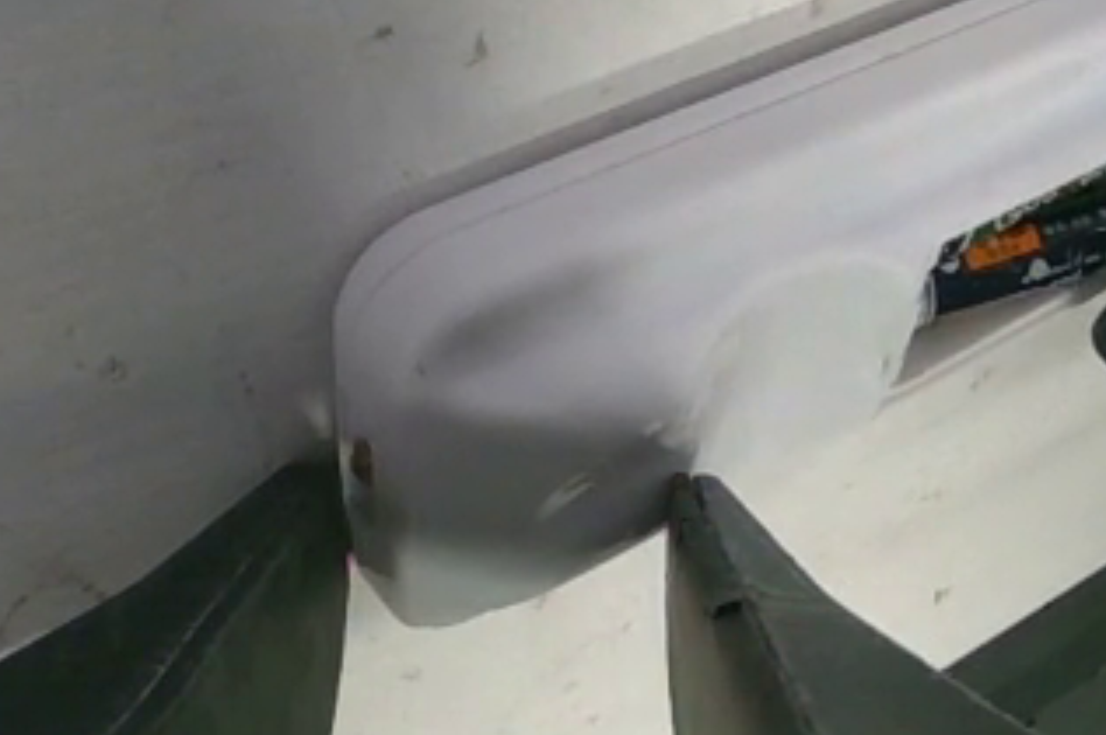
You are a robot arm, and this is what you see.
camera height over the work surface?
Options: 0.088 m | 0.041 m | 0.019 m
0.088 m

